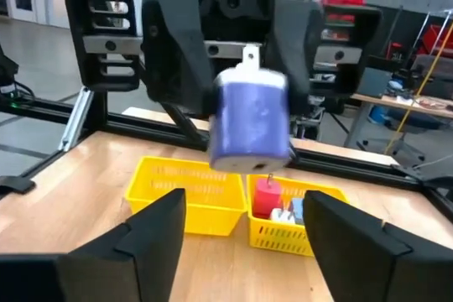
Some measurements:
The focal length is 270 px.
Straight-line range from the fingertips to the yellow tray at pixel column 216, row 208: 231 millimeters.
